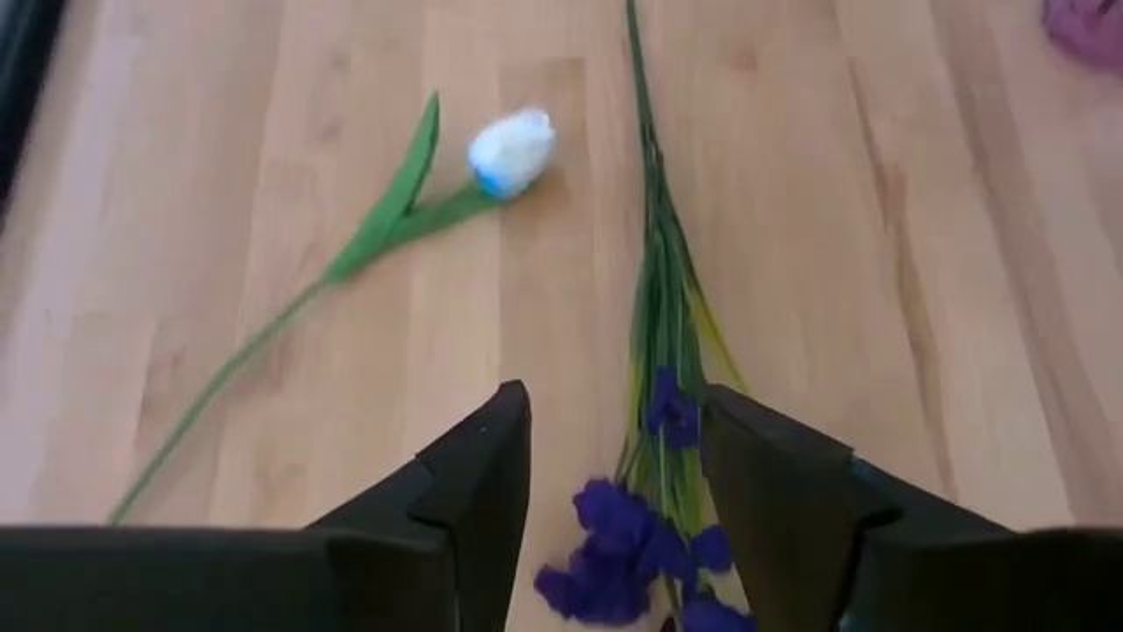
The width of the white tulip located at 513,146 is 42 millimetres.
